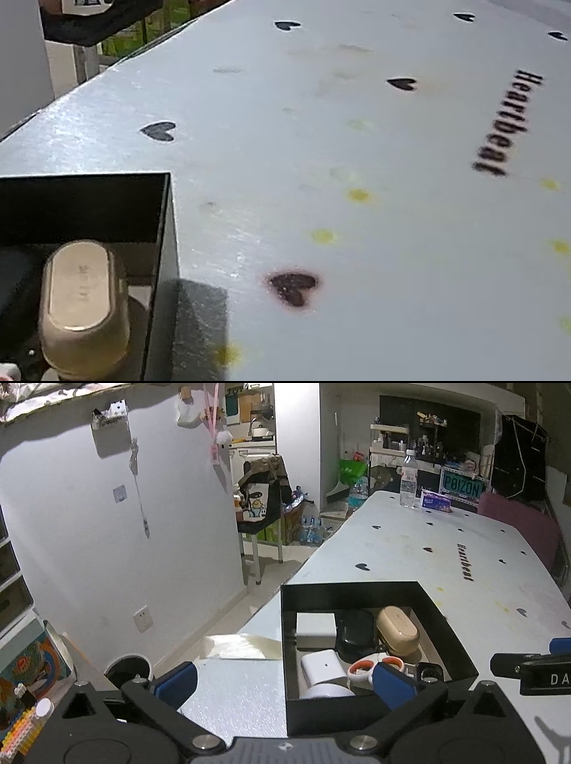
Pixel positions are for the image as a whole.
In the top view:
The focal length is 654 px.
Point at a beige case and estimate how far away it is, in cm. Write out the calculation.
Pixel: (84, 310)
Endpoints: (39, 312), (129, 312)
Apparent size = 129 - 39 = 90 px
Real size ≈ 4.2 cm
Distance = focal length · real size / apparent size = 654 · 4.2 / 90 = 30.5 cm
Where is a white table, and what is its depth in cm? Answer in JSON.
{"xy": [437, 284], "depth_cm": 35.7}
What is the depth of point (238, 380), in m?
0.309
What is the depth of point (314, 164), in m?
0.450
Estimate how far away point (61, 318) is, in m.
0.284
